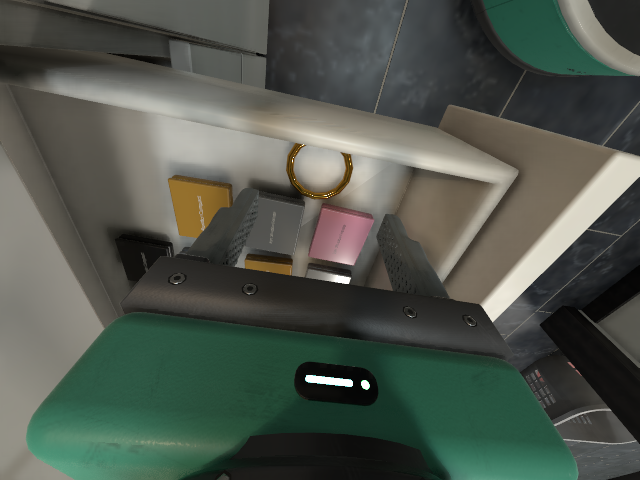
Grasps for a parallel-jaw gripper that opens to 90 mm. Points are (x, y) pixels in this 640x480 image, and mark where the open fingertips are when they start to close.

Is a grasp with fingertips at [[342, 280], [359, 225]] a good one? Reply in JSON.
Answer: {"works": false, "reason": "finger_hits_object"}

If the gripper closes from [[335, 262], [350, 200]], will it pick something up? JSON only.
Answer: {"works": true}

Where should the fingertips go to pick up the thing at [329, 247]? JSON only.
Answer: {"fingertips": [[308, 226], [367, 242]]}

